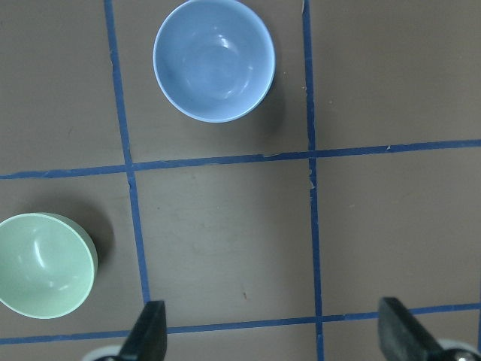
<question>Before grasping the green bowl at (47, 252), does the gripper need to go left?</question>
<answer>Yes.</answer>
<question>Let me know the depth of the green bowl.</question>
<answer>Approximately 18.3 in.</answer>
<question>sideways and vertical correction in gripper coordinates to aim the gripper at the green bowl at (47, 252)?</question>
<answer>10.8 in left, 2.8 in down.</answer>
